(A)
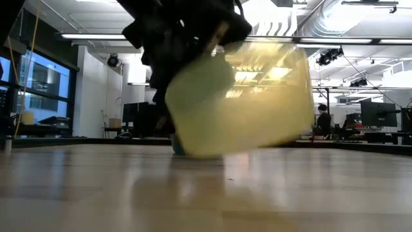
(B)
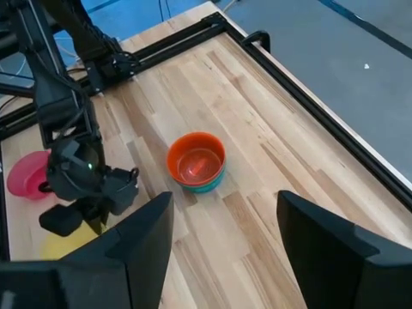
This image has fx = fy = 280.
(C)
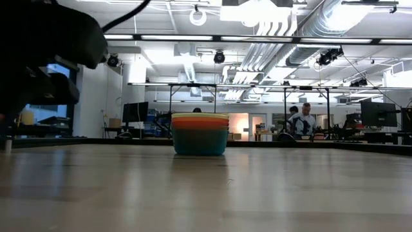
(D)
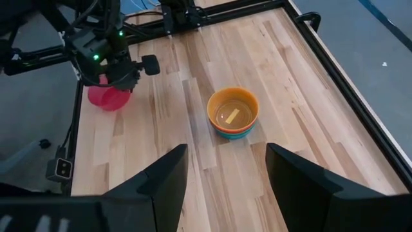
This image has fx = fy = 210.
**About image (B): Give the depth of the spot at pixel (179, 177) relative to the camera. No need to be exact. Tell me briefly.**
59 cm.

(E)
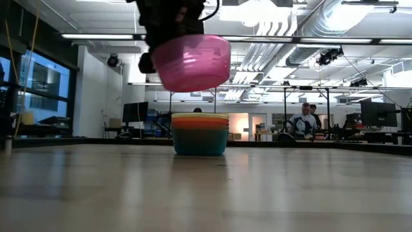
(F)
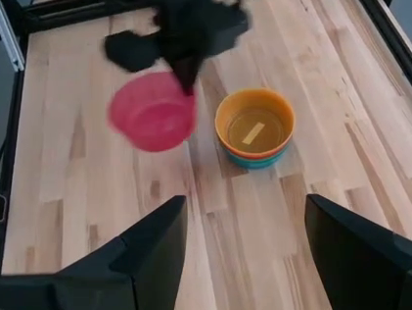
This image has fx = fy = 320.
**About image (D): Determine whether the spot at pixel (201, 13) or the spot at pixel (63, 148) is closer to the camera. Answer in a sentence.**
The spot at pixel (63, 148) is the nearer one.

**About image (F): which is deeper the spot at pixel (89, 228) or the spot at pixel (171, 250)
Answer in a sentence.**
It's the spot at pixel (89, 228).

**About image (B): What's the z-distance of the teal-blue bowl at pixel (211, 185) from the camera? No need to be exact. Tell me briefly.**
About 57 cm from the camera.

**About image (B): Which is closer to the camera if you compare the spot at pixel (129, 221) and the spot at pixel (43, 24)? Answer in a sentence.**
The spot at pixel (129, 221) is in front.

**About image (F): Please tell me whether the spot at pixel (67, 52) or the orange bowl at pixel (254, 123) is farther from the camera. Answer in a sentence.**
It's the spot at pixel (67, 52).

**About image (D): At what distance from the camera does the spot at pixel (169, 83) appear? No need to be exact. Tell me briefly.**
Around 65 cm.

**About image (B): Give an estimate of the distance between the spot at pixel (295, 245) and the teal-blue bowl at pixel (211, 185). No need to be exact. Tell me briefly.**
Looks like 48 cm.

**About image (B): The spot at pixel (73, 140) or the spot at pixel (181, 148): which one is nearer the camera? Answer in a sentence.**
The closer one is the spot at pixel (73, 140).

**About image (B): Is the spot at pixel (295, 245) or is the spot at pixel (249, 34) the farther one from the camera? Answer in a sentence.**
The spot at pixel (249, 34) is the more distant one.

